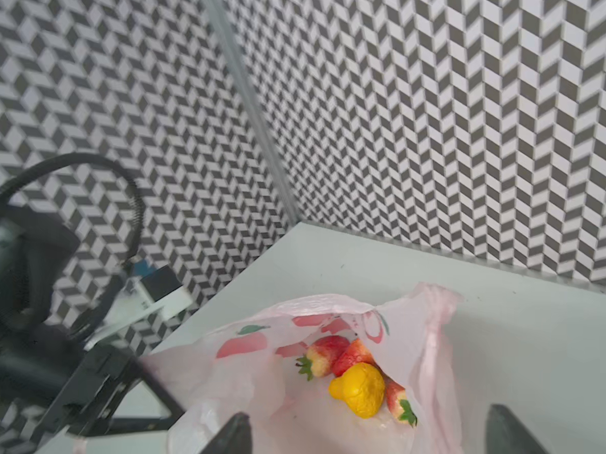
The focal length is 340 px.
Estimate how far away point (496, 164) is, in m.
0.53
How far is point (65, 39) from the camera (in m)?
0.57
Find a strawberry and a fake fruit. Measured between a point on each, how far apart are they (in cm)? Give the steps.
Strawberry: at (327, 348), depth ≈ 53.9 cm
Fake fruit: at (358, 389), depth ≈ 45.2 cm
Offset across the image ≈ 4.6 cm
Depth offset = 53.9 - 45.2 = 8.7 cm
Distance = √(offset across the image² + depth offset²) = √(4.6² + 8.7²) = 9.8 cm
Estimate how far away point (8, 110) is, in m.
0.54
